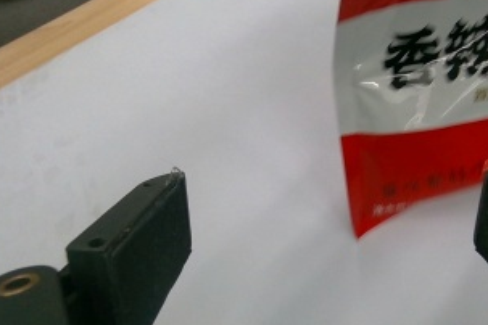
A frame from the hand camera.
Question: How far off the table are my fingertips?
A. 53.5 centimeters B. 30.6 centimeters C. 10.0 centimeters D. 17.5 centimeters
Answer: C.

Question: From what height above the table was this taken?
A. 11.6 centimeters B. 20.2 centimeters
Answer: B.

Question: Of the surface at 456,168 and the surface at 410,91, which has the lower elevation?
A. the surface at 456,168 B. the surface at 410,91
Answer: A.

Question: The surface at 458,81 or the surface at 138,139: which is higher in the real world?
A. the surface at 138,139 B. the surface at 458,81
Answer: B.

